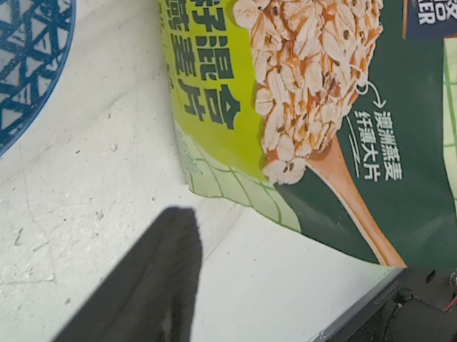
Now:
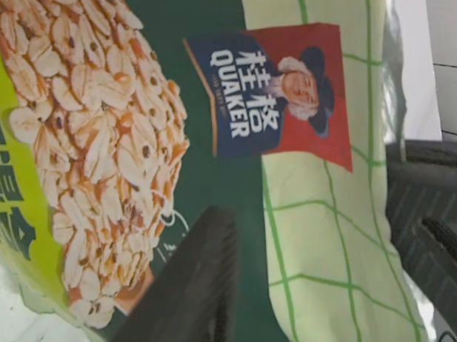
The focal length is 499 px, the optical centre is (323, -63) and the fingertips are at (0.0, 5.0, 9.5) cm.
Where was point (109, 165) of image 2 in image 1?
[316, 44]
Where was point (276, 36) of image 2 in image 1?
out of view
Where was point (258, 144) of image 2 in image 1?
[442, 30]
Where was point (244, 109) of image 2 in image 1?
[431, 2]
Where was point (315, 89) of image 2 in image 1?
out of view
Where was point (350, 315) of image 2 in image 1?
out of view
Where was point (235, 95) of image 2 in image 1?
out of view
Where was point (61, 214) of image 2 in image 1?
[264, 89]
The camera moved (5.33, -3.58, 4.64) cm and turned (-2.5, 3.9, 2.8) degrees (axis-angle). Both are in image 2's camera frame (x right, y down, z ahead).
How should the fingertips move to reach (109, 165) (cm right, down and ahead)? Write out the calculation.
Same point in image 1: (316, 44)
Lens distortion: small
Corrected for the turn = (316, 44) rotated by (2.5, -3.9, -2.8) degrees = (287, 23)
Disparity in x = 287 - 109 = 178 px
Pixels from centre = 287 - 323 = -36 px
Depth = (focal length * move right - pixels from centre * move ahead) / disparity = (499 * 5.33 - (-36) * 4.64) / 178 = (2659.67 - (-167.04)) / 178 = 2826.71 / 178 = 15.9 cm
Right of the camera ≈ -6.8 cm
Down from the camera ≈ 6.8 cm
Offset = (right, down, depth) - fingertips = (-6.8, 6.8, 15.9) - (0.0, 5.0, 9.5) = (-6.8, 1.8, 6.4) cm
Would closing now pinch that exact spot? no
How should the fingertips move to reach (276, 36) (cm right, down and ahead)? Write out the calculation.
Same point in image 1: out of view, so can't triangulate
Estimated depth ≈ 13.6 cm
Right of the camera ≈ -1.3 cm
Down from the camera ≈ 2.5 cm
Offset = (right, down, depth) - fingertips = (-1.3, 2.5, 13.6) - (0.0, 5.0, 9.5) = (-1.3, -2.5, 4.1) cm
Would closing now pinch that exact spot? no
